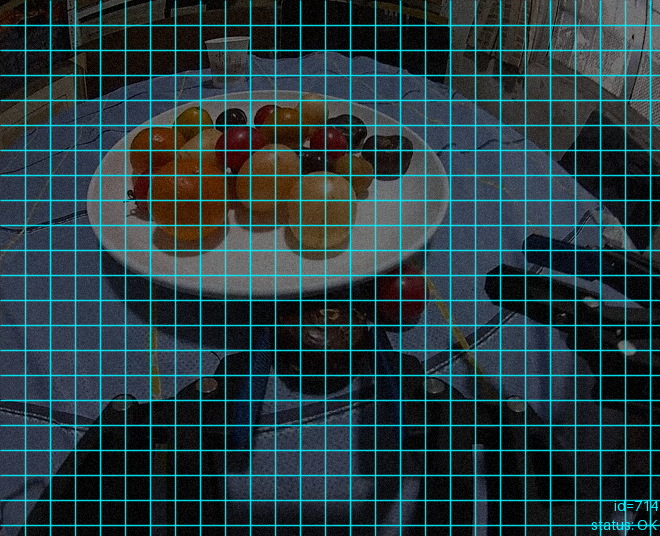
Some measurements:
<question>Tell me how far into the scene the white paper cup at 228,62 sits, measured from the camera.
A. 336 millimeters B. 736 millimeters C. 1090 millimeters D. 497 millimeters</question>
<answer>A.</answer>
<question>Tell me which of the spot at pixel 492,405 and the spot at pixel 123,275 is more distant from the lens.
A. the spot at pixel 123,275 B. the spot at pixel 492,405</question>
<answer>A.</answer>
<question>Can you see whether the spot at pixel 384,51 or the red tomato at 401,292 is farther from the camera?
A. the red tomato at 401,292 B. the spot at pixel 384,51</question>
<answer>B.</answer>
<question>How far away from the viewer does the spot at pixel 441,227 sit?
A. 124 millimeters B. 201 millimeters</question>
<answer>B.</answer>
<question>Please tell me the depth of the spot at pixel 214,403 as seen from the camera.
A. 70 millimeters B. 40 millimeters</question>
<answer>A.</answer>
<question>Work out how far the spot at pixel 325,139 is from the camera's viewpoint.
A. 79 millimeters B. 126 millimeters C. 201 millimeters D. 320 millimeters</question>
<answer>C.</answer>
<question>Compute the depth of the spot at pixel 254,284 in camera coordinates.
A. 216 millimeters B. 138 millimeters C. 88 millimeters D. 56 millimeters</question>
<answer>B.</answer>
